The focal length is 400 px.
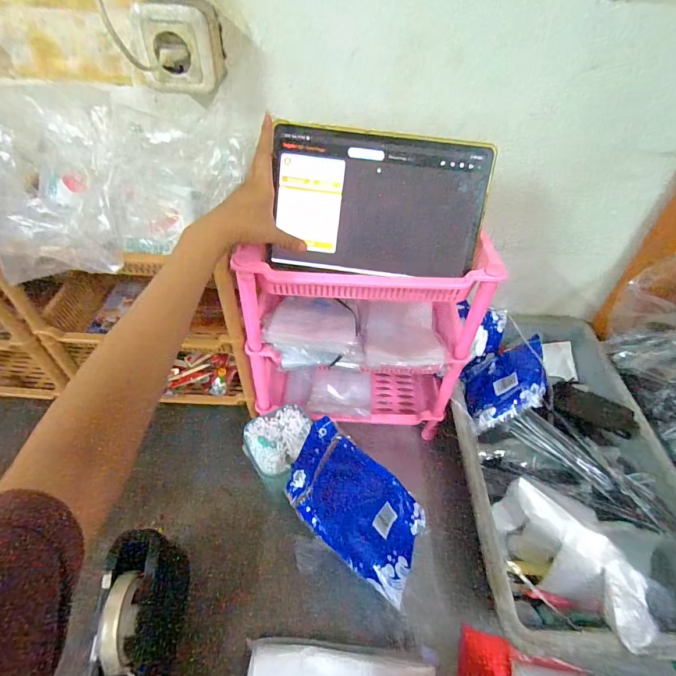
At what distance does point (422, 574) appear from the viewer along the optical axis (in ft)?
1.78

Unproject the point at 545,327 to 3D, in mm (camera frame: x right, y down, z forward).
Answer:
(421, -22, 800)

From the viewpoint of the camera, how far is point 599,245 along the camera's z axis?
661mm

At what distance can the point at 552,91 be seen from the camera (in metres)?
0.51

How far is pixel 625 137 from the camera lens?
550 mm

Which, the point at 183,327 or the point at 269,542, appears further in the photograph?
the point at 269,542

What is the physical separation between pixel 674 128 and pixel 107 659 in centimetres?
89.7

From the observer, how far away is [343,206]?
1.548 feet

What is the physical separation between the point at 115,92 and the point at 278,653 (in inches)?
26.85

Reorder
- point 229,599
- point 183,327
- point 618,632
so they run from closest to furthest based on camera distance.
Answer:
point 183,327 < point 618,632 < point 229,599

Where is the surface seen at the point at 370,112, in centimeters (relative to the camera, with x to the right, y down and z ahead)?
(4.2, -29.6, 52.0)

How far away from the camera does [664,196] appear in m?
0.58

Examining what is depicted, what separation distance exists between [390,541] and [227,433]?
30.2 cm

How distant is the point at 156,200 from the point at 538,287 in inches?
26.07

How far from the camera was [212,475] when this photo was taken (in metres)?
0.62

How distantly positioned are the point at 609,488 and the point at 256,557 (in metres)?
0.49

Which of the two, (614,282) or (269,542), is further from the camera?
(614,282)

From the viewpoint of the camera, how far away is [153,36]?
1.373 feet

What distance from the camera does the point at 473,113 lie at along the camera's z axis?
0.54 metres

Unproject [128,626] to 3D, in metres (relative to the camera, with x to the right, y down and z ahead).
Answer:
(-0.220, 0.304, 0.416)

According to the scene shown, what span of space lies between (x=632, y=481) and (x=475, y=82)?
576 mm

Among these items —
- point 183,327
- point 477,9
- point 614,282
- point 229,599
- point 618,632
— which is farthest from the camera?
point 614,282

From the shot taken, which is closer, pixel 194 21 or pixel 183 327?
pixel 183 327
